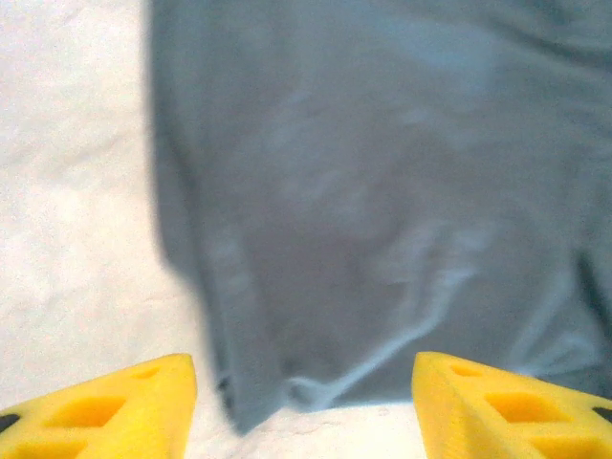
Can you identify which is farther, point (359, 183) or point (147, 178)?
point (359, 183)

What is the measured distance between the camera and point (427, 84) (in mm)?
356

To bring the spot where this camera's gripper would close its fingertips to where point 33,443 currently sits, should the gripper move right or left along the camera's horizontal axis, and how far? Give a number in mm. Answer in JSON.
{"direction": "left", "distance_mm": 42}

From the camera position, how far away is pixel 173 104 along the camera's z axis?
27.0 cm

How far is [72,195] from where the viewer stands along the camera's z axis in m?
0.24

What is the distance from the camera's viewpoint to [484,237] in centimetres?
33.4

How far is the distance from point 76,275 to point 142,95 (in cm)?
13.2

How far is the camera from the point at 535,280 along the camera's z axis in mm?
339

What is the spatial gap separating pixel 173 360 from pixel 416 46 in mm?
375

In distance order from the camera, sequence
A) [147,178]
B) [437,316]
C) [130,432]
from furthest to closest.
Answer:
[437,316] → [147,178] → [130,432]

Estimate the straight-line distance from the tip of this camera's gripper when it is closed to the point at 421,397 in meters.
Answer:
0.03

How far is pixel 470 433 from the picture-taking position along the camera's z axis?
64 mm

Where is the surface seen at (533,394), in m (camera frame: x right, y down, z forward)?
(0.044, 0.031, 0.070)

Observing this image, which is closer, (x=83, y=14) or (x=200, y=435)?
(x=200, y=435)

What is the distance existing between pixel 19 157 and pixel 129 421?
0.24 meters

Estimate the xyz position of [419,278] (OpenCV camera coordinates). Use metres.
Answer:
(0.097, 0.039, 0.305)

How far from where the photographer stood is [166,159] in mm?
260

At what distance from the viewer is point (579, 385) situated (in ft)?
1.04

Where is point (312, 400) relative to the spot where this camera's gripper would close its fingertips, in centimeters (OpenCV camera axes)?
(0.7, 8.1, 16.4)

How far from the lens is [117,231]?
24.0cm

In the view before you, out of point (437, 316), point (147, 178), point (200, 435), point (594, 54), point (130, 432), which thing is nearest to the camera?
point (130, 432)

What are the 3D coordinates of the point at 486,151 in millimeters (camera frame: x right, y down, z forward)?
(180, -77, 362)

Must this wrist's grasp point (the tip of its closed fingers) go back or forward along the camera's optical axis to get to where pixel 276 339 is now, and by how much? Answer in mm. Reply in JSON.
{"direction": "forward", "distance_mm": 165}

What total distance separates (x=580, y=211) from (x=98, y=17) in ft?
1.53

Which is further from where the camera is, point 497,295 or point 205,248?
point 497,295

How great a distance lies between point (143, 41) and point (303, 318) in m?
0.23

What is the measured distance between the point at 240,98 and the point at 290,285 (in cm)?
14.8
